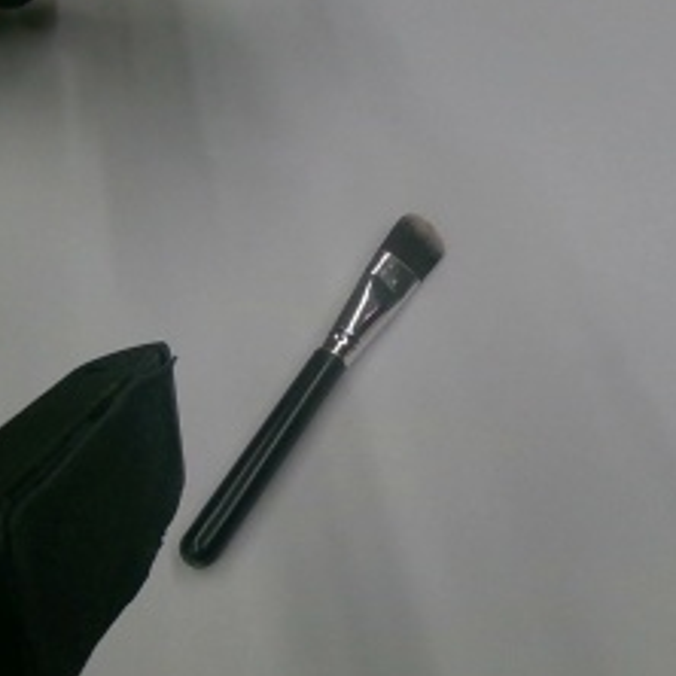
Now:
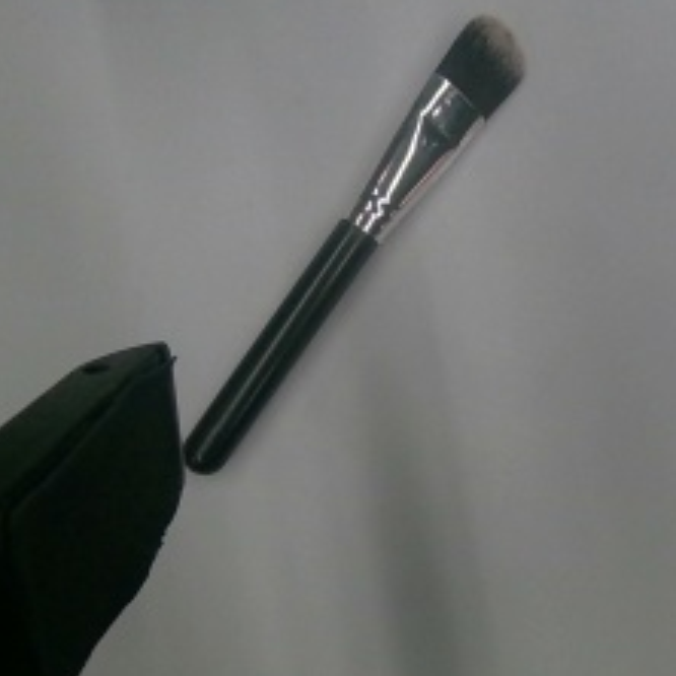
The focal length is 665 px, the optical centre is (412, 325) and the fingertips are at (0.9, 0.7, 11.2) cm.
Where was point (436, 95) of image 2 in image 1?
[382, 261]
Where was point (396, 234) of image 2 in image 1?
[360, 360]
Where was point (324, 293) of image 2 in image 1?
[304, 401]
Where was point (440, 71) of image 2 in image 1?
[382, 247]
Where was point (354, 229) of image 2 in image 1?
[326, 354]
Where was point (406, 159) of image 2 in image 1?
[362, 302]
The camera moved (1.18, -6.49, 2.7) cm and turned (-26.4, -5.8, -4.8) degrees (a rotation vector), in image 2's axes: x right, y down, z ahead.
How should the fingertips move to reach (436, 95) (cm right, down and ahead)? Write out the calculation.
Same point in image 1: (382, 261)
Lens distortion: small
With the camera's turn undone = (382, 261) rotated by (26.4, 5.8, 4.8) degrees = (472, -89)
Shift in y = -89 − 95 = -184 px
Pixels from centre = -89 − 325 = -414 px
Depth = (focal length × move down − pixels from centre × move ahead) ÷ shift = (665 × (-6.49) − (-414) × 2.7) ÷ (-184) = (-4315.85 − (-1117.8)) ÷ (-184) = -3198.05 ÷ (-184) = 17.4 cm
Right of the camera = (x − centre x) × depth ÷ focal length = (436 − 412) × 17.4 ÷ 665 = 0.6 cm
Down from the camera = (y − centre y) × depth ÷ focal length = (95 − 325) × 17.4 ÷ 665 = -6.0 cm
Offset = (right, down, depth) − fingertips = (0.6, -6.0, 17.4) − (0.9, 0.7, 11.2) = (-0.3, -6.7, 6.2) cm
Between the fingers? no
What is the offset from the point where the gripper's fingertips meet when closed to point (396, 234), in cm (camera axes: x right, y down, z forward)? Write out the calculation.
Same point in image 1: (360, 360)
Lens distortion: small
With the camera's turn undone = (360, 360) rotated by (26.4, 5.8, 4.8) degrees = (438, 36)
Shift in y = 36 − 234 = -198 px
Pixels from centre = 36 − 325 = -289 px
Depth = (focal length × move down − pixels from centre × move ahead) ÷ shift = (665 × (-6.49) − (-289) × 2.7) ÷ (-198) = (-4315.85 − (-780.3)) ÷ (-198) = -3535.55 ÷ (-198) = 17.9 cm
Right of the camera = (x − centre x) × depth ÷ focal length = (396 − 412) × 17.9 ÷ 665 = -0.4 cm
Down from the camera = (y − centre y) × depth ÷ focal length = (234 − 325) × 17.9 ÷ 665 = -2.4 cm
Offset = (right, down, depth) − fingertips = (-0.4, -2.4, 17.9) − (0.9, 0.7, 11.2) = (-1.3, -3.1, 6.7) cm
Between the fingers? no
